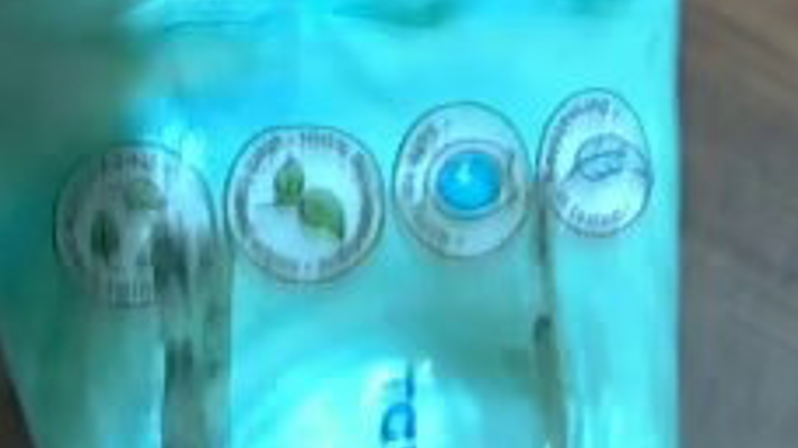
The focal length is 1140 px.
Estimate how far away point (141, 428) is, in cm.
10.5
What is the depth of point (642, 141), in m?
0.115
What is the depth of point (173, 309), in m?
0.104
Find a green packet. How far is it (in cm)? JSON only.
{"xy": [313, 159], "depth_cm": 10.6}
